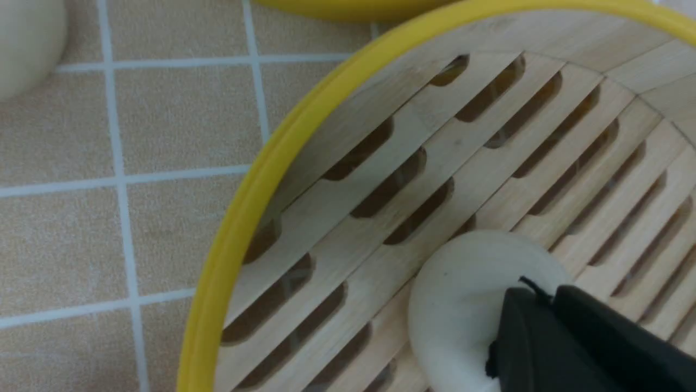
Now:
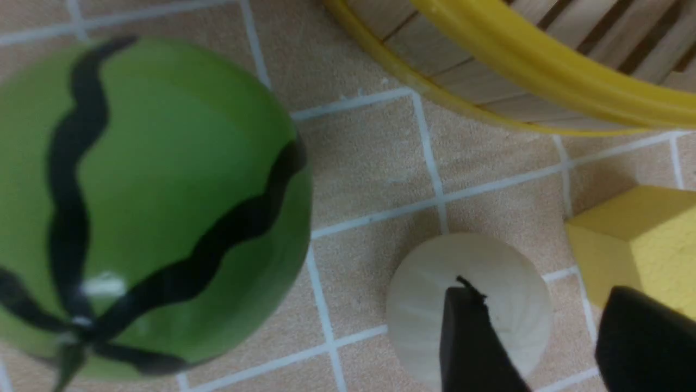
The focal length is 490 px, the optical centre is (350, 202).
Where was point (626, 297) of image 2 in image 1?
on the gripper
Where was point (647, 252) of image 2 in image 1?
out of view
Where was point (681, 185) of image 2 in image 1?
out of view
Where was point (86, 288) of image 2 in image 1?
out of view
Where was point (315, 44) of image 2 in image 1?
out of view
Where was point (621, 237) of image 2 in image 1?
out of view
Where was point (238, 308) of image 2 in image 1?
out of view
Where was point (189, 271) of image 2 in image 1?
out of view
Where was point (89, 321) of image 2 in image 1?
out of view
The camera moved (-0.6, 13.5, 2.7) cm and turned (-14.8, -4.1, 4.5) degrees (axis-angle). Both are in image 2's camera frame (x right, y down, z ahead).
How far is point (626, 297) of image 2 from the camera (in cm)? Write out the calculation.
Match in image 1: it moves with the camera, so can't triangulate
Depth ~ 10.7 cm
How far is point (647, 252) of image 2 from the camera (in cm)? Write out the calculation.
Match in image 1: out of view, so can't triangulate
Depth ~ 14.7 cm
